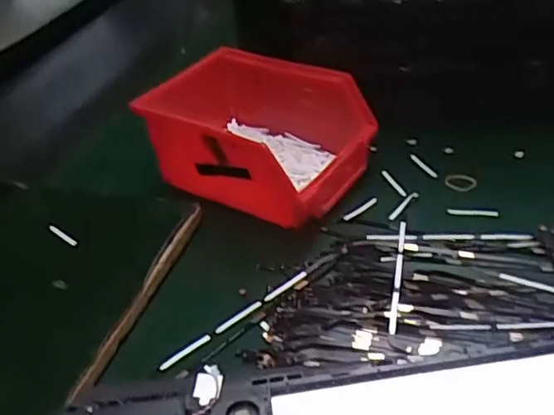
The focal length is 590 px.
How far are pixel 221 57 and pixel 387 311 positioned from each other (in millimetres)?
251

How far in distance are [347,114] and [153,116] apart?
0.140m

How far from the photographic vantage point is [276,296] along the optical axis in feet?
1.161

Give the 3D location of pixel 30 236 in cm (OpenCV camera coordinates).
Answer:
(-16.9, 2.0, 40.7)

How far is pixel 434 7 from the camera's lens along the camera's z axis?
0.420 m

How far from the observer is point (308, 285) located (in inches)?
14.01

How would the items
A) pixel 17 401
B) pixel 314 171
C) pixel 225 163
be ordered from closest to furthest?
1. pixel 17 401
2. pixel 225 163
3. pixel 314 171

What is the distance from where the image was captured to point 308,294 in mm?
349

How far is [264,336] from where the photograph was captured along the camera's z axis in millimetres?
330

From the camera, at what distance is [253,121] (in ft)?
1.611

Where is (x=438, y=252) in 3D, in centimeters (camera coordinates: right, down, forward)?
(10.1, 2.8, 37.2)

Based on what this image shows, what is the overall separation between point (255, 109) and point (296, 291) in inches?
7.32

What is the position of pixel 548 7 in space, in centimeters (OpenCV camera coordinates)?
(19.0, -13.9, 41.5)

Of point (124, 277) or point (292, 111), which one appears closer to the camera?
point (124, 277)

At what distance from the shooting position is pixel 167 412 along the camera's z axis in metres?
0.182

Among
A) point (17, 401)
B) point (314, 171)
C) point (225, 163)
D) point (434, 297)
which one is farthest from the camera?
point (314, 171)

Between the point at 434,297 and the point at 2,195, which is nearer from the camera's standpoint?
the point at 434,297

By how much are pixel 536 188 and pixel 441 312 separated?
0.154 m

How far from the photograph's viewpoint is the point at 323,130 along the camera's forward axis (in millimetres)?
452

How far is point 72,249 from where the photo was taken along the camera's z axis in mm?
393

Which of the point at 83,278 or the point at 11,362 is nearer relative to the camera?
the point at 11,362

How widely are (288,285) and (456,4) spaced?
9.03 inches

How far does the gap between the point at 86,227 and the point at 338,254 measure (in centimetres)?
17.4
